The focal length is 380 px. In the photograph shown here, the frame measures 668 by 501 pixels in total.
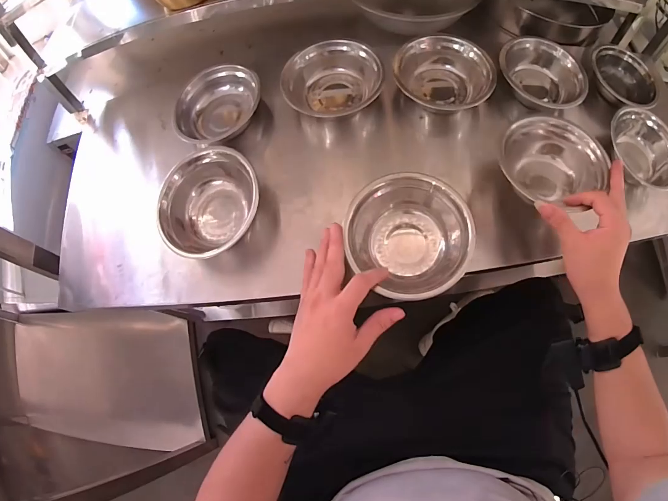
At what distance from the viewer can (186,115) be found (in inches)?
21.53

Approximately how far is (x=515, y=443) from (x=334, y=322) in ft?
1.25

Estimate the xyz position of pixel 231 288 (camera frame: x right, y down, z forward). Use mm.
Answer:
(-139, 51, 497)

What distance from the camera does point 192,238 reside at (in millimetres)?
495

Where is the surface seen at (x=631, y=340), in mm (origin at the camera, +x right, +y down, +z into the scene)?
(310, 108, 307)

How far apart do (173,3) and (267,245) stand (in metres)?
0.41

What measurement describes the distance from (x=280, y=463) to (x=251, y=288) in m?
0.23

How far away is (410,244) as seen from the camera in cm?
47.4

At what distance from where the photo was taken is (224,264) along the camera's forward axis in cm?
52.5

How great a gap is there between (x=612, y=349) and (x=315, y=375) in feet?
1.04

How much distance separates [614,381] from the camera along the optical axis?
12.28 inches

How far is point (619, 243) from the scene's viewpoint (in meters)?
0.32

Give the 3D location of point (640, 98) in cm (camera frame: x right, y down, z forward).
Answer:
(55.3, -27.6, 48.3)

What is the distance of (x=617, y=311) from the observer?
0.32 metres

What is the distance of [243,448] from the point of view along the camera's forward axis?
35.0 cm

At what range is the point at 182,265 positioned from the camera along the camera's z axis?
510mm

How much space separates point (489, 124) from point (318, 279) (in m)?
0.41

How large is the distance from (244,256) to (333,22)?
1.487 feet
